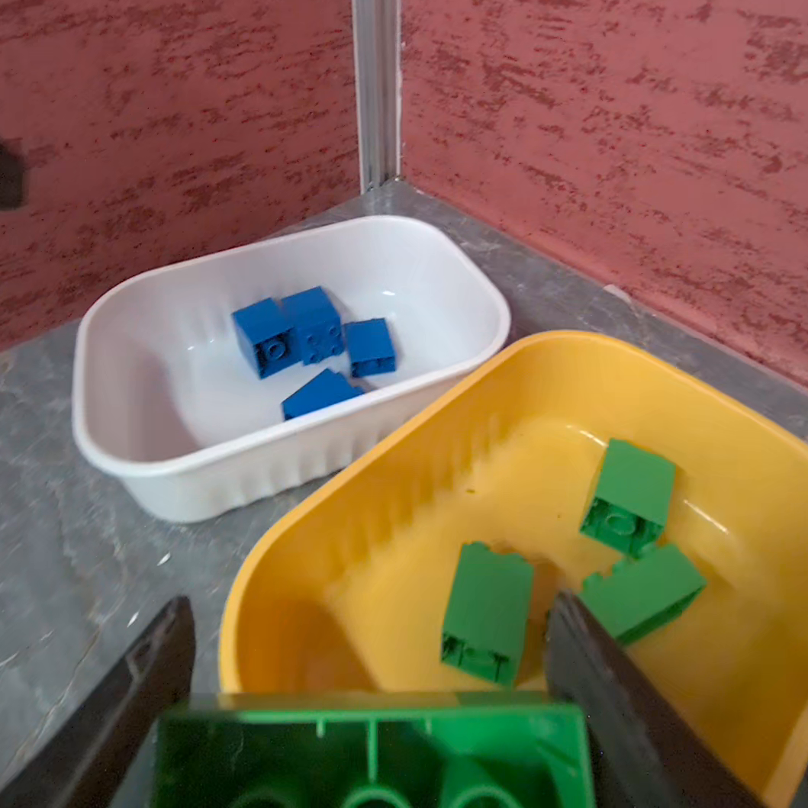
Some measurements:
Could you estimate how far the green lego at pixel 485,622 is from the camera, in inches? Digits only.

8.2

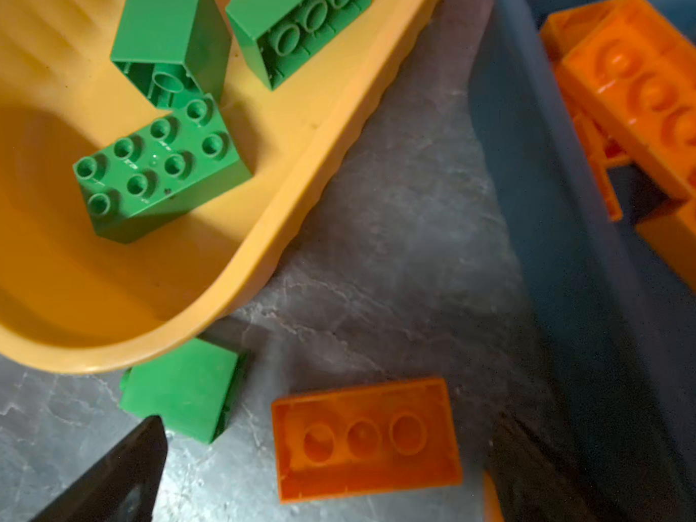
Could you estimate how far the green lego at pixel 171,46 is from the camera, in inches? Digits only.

5.2

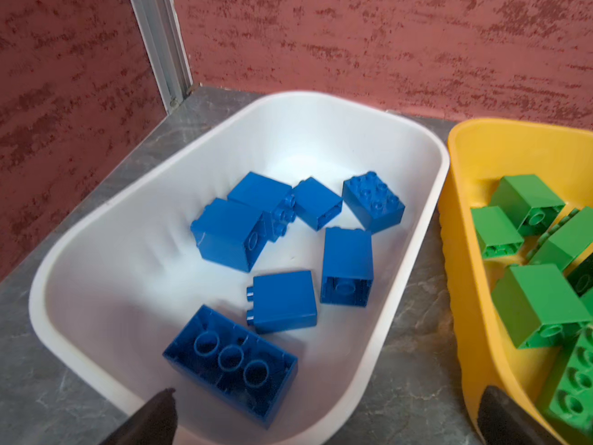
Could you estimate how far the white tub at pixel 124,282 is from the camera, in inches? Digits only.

7.4

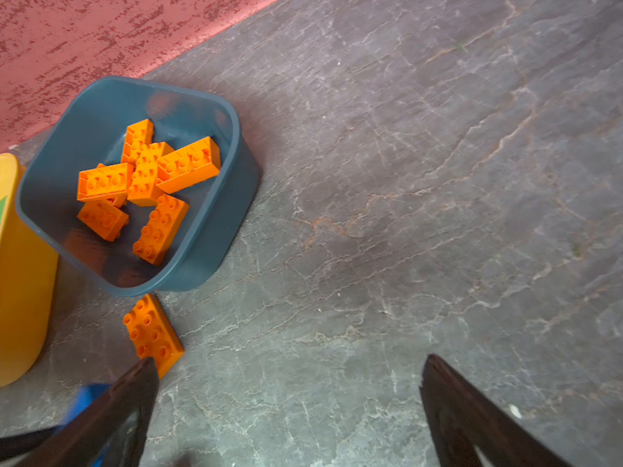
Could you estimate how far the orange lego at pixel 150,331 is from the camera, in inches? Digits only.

9.3

